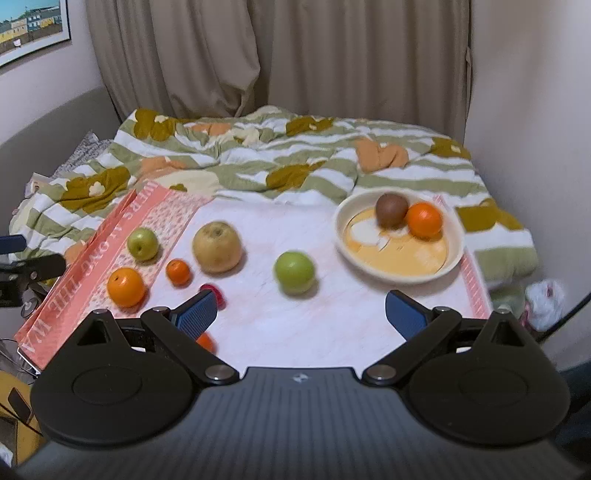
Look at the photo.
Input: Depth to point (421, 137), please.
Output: Measured from the camera, point (421, 137) is 1086 mm away.
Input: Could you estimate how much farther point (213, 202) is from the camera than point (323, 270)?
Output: In this image, point (213, 202) is behind point (323, 270) by roughly 159 mm.
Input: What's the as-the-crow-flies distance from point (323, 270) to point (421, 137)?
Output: From point (323, 270) to point (421, 137) it is 988 mm.
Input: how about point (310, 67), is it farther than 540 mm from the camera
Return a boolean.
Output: true
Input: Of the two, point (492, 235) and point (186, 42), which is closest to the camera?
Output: In the comparison between point (492, 235) and point (186, 42), the closer to the camera is point (492, 235).
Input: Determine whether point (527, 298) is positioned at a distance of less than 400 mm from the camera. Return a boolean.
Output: false
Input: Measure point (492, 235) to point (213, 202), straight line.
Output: The straight-line distance between point (492, 235) and point (213, 202) is 612 mm.
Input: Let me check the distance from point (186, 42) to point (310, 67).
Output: Taking depth into account, point (186, 42) and point (310, 67) are 685 mm apart.
